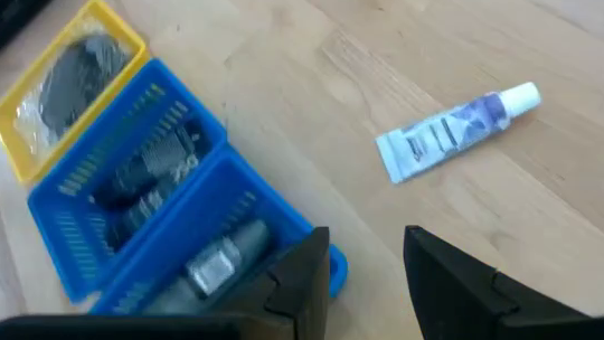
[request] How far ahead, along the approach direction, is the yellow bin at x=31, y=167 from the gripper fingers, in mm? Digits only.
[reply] 192
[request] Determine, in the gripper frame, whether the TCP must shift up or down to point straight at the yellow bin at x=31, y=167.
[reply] down
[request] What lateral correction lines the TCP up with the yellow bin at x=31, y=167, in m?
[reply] 0.263 to the left
